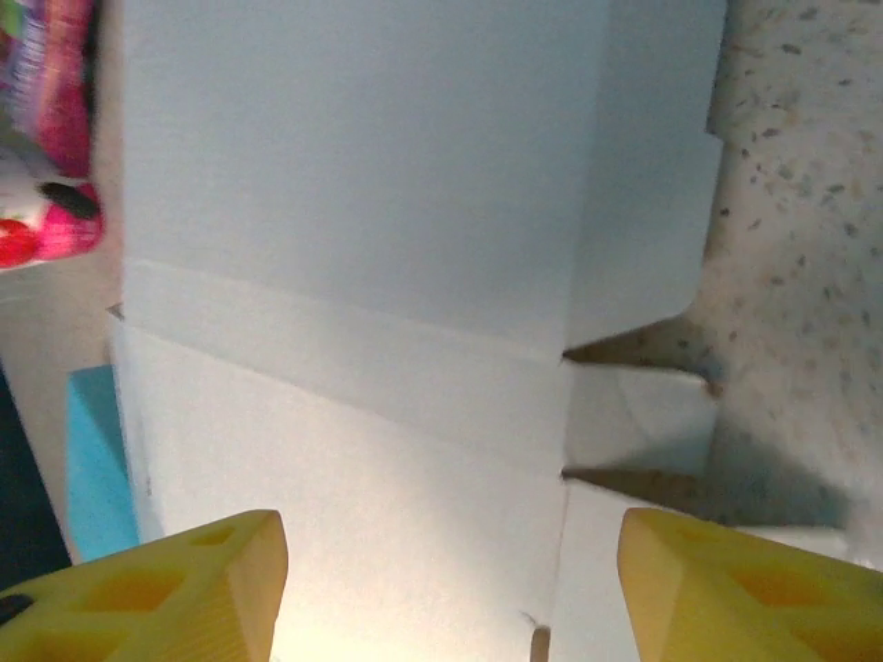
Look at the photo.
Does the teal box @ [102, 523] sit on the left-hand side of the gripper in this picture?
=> Yes.
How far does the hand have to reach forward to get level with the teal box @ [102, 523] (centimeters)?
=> 21.7
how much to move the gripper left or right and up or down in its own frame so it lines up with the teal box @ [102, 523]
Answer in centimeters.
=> 24.8 to the left, 21.9 down
